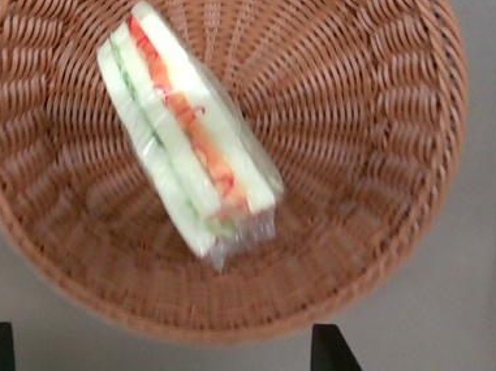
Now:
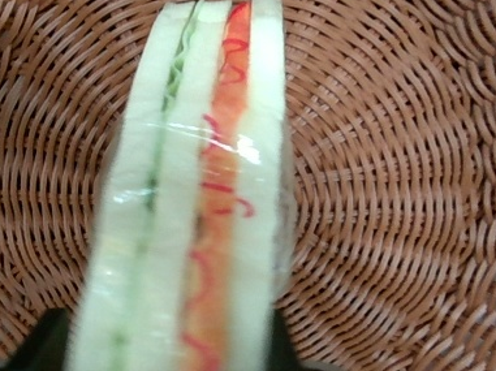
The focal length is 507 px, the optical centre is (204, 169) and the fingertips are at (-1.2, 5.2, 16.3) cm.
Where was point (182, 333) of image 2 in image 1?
[212, 179]
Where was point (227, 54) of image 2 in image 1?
[142, 49]
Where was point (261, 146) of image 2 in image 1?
[186, 78]
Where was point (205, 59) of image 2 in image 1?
[134, 60]
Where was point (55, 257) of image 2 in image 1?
[130, 198]
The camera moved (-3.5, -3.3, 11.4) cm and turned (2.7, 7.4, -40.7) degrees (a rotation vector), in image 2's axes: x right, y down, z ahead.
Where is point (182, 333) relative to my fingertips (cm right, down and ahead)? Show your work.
Same point in image 1: (212, 179)
Lens distortion: small
Corrected for the turn = (212, 179) rotated by (-2.7, -7.4, 40.7) degrees = (135, 182)
Disparity in y = 182 - 333 = -151 px
Pixels from centre = 182 - 169 = 13 px
Depth = (focal length * move down - pixels from centre * move ahead) / disparity = (507 * (-3.3) - 13 * 11.4) / (-151) = (-1673.1 - 148.2) / (-151) = -1821.3 / (-151) = 12.1 cm
Right of the camera = (x - centre x) * depth / focal length = (182 - 204) * 12.1 / 507 = -0.5 cm
Down from the camera = (y - centre y) * depth / focal length = (333 - 169) * 12.1 / 507 = 3.9 cm
From the fingertips = (right, down, depth) - fingertips = (-0.5, 3.9, 12.1) - (-1.2, 5.2, 16.3) = (0.7, -1.3, -4.2) cm
Between the fingers? no
